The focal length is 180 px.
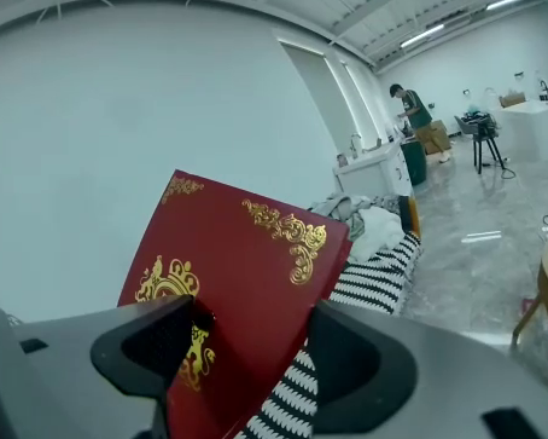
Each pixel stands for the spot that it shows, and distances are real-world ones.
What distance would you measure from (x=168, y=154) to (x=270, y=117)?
83.0 cm

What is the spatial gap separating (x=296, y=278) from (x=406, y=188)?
2.20 m

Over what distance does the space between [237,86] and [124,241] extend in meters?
1.23

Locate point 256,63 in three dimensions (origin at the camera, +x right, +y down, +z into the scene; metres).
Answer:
(-0.121, -1.340, 1.269)

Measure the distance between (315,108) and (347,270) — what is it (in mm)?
1596

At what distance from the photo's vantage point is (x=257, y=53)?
129.7cm

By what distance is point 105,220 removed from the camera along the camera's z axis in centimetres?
60.2

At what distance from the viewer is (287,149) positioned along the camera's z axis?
1342 millimetres

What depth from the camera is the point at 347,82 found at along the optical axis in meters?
2.70

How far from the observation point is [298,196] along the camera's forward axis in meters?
1.35

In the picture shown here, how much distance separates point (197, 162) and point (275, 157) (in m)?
0.57

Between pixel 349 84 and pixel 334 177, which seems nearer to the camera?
pixel 334 177

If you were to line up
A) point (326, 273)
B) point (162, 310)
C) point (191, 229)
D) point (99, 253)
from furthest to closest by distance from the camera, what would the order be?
point (99, 253)
point (191, 229)
point (326, 273)
point (162, 310)

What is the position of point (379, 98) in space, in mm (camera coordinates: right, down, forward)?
(2553, -2787, 3551)

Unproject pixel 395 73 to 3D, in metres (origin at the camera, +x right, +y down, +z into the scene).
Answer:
(3.128, -3.558, 3.392)

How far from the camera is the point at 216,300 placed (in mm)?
93

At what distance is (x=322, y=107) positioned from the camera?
7.079 ft

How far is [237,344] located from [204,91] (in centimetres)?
130.0

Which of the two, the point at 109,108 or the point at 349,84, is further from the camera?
the point at 349,84

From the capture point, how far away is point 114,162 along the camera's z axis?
0.63 metres

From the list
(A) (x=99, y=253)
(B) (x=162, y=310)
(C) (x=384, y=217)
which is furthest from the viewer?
(C) (x=384, y=217)

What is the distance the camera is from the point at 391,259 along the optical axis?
33.10 inches
